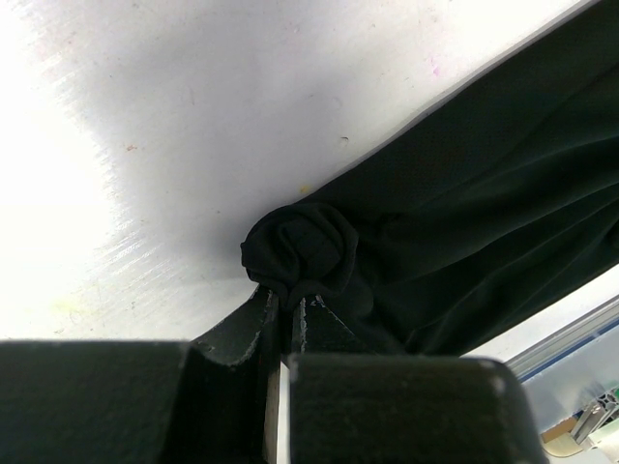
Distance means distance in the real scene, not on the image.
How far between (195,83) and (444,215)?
0.11 metres

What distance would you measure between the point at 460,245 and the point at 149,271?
13.0 cm

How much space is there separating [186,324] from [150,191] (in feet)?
0.22

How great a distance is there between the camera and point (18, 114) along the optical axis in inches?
3.44

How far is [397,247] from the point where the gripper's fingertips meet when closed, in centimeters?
4.7

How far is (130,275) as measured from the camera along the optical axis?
0.13 m

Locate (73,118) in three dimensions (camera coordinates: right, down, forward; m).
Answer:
(-0.058, -0.029, 0.092)

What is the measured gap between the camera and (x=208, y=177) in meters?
0.12

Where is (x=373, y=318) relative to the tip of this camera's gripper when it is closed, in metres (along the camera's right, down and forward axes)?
(0.039, 0.025, 0.044)

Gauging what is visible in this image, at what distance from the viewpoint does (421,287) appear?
0.20m

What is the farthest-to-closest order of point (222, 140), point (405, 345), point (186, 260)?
point (405, 345)
point (186, 260)
point (222, 140)

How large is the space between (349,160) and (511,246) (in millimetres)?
117

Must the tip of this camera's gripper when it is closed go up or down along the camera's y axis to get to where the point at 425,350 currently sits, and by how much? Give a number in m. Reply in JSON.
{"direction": "down", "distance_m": 0.055}

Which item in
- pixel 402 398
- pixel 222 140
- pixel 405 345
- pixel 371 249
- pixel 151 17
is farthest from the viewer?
pixel 405 345

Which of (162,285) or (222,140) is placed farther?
(162,285)

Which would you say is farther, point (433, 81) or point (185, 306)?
point (185, 306)

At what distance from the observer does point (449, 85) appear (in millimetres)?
128

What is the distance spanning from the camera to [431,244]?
0.543 feet

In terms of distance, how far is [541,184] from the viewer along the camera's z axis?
0.17 m

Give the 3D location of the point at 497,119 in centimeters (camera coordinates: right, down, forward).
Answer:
(7.0, -4.3, 14.0)

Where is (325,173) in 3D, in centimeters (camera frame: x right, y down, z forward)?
(0.6, -2.1, 13.3)

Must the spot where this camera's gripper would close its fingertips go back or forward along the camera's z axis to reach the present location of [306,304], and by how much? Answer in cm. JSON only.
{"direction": "back", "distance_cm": 4.4}

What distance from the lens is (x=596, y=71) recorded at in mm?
139

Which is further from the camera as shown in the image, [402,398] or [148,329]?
[148,329]

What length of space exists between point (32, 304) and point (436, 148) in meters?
0.15

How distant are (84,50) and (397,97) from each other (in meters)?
0.09

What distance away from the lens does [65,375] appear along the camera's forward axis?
3.2 centimetres
